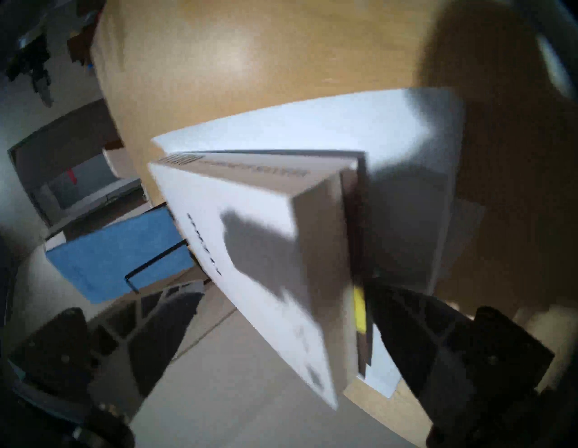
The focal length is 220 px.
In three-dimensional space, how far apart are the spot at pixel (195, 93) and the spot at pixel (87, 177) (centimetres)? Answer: 599 cm
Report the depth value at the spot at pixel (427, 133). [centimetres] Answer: About 7 cm.
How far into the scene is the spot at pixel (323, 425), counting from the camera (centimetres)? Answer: About 96 cm from the camera.
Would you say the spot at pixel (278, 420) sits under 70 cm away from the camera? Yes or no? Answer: No.
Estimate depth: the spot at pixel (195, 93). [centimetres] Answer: 18 cm, roughly.
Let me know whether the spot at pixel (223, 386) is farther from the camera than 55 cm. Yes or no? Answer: Yes.
